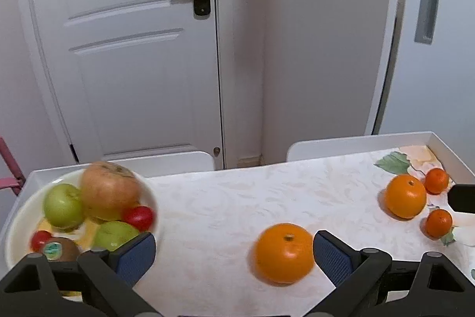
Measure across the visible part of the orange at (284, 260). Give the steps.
Real span ≈ 5.7 cm
Endpoints: (284, 223), (284, 283)
Span in the image = 283 − 223 = 60 px
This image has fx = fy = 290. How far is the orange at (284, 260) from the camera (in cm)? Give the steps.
Depth = focal length × real span ÷ span in the image = 290 × 5.7 ÷ 60 = 27.6 cm
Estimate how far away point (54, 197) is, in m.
0.292
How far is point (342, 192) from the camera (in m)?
0.371
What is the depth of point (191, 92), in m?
1.238
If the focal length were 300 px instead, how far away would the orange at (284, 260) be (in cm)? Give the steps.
Depth = focal length × real span ÷ span in the image = 300 × 5.7 ÷ 60 = 28.5 cm
